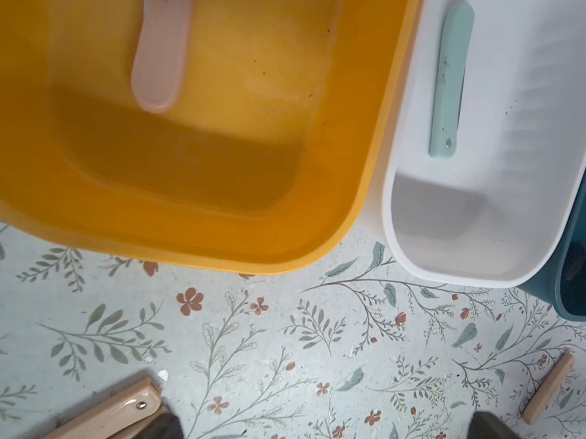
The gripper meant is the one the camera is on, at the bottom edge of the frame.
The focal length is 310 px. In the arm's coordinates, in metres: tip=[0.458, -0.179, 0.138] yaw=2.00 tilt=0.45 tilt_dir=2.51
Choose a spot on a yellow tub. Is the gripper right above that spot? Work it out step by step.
Yellow tub: pixel (223, 184)
Where the gripper would land: (258, 283)
Error right in the picture: about -0.017 m
Error up in the picture: about 0.064 m
Picture right, in the arm's axes = (cos(yaw), sin(yaw)) = (cos(2.00), sin(2.00)) = (-0.416, 0.909)
Picture up, in the arm's axes = (-sin(yaw), cos(yaw)) = (-0.909, -0.416)
Move = error right * picture right + error up * picture up = -0.017 * (-0.416, 0.909) + 0.064 * (-0.909, -0.416) = (-0.051, -0.042) m
Target = tip + move = (0.458, -0.179) + (-0.051, -0.042) = (0.407, -0.221) m
Distance to move = sqrt((-0.051)^2 + (-0.042)^2) = 0.066 m
Lined up (within 0.02 m)? 0.066 >= 0.02, so no
